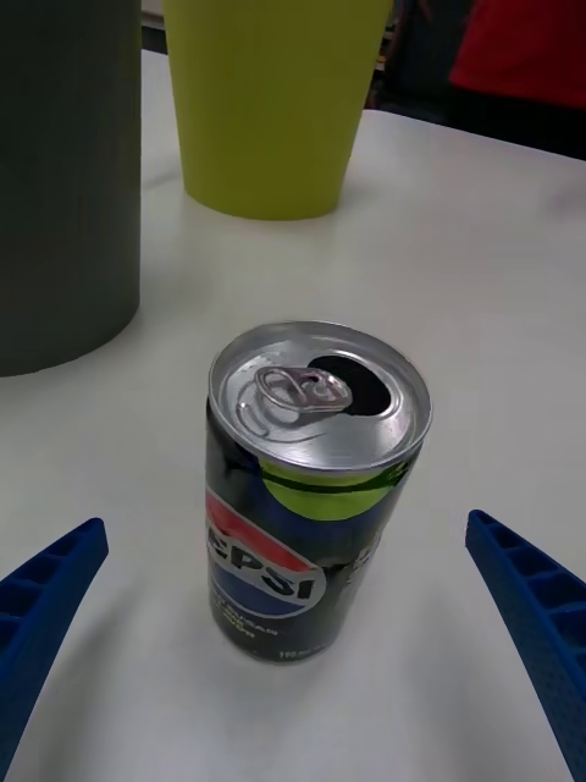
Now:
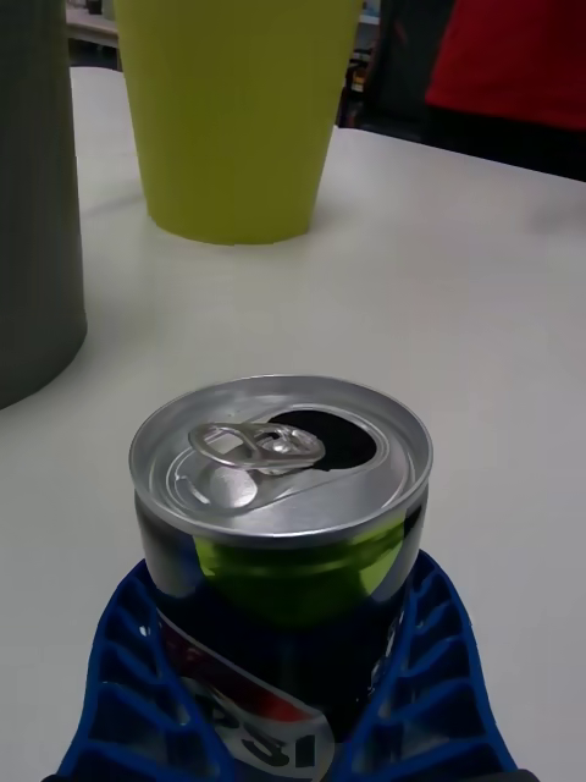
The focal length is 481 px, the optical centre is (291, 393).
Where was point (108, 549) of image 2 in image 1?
[174, 472]
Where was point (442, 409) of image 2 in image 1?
[460, 370]
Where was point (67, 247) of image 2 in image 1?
[131, 216]
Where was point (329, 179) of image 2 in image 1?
[353, 159]
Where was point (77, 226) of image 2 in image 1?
[138, 198]
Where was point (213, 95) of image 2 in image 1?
[253, 78]
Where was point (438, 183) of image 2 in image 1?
[460, 165]
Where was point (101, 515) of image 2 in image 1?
[167, 445]
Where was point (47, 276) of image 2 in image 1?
[115, 241]
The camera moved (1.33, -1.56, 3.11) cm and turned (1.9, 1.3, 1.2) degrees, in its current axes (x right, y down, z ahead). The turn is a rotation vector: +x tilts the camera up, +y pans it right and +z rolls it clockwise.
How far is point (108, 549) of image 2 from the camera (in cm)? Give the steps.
Same point in image 1: (174, 472)
Lens distortion: small
Corrected for the turn = (174, 472) rotated by (-1.9, -1.3, -1.2) degrees = (163, 492)
Parallax in y = 492 - 549 = -57 px
Pixels from centre = 492 - 393 = 99 px
Depth = (focal length * move down - pixels from centre * move ahead) / parallax = (481 * (-1.56) - 99 * 3.11) / (-57) = (-750.36 - 307.89) / (-57) = -1058.25 / (-57) = 18.6 cm
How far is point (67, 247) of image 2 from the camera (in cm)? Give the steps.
Same point in image 1: (131, 216)
Lens distortion: small
Corrected for the turn = (131, 216) rotated by (-1.9, -1.3, -1.2) degrees = (117, 236)
Parallax in x = 117 - 67 = 50 px
Pixels from centre = 117 - 291 = -174 px
Depth = (focal length * move right - pixels from centre * move ahead) / parallax = (481 * 1.33 - (-174) * 3.11) / 50 = (639.73 - (-541.14)) / 50 = 1180.87 / 50 = 23.6 cm
